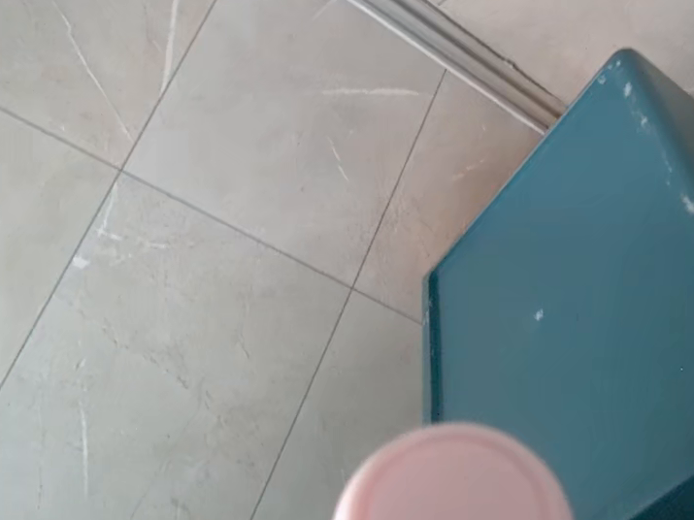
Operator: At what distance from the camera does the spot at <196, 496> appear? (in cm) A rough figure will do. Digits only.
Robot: 68
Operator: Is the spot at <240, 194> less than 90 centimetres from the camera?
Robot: yes
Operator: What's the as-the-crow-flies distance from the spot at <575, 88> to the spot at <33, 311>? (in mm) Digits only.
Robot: 588
